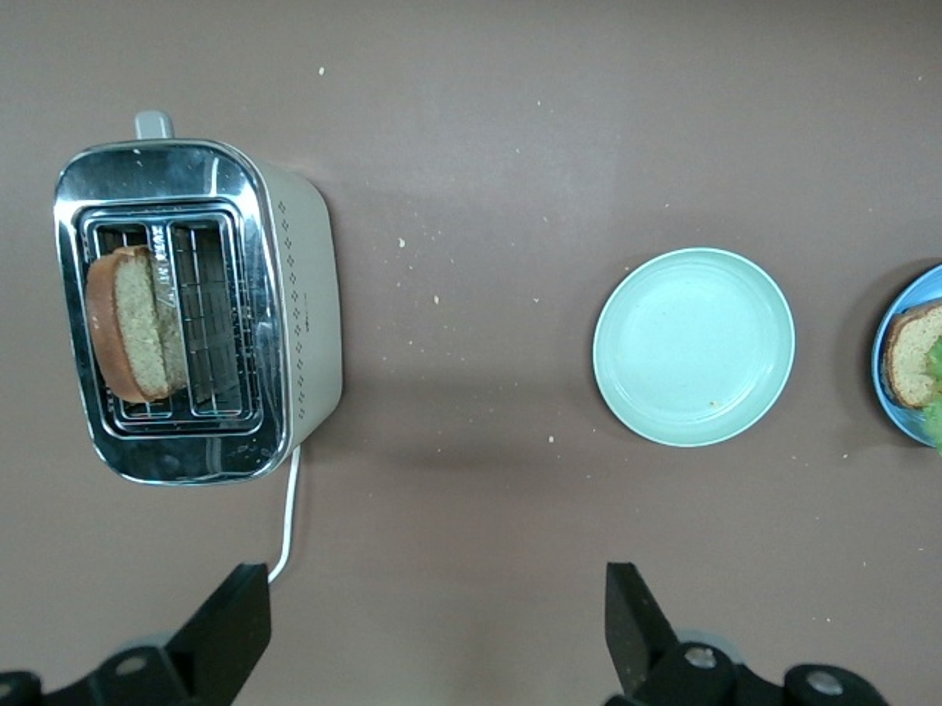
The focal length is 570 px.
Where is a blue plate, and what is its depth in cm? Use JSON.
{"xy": [907, 419], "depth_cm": 57.4}
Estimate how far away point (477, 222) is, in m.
0.565
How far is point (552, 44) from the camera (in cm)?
53.5
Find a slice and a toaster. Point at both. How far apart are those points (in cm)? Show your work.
Slice: at (136, 331), depth ≈ 37.2 cm
Toaster: at (233, 228), depth ≈ 39.0 cm
Gap across the image ≈ 9.1 cm
Depth gap = 39.0 − 37.2 = 1.8 cm
Distance = √(gap across the image² + depth gap²) = √(9.1² + 1.8²) = 9.3 cm
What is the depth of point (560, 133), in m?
0.549
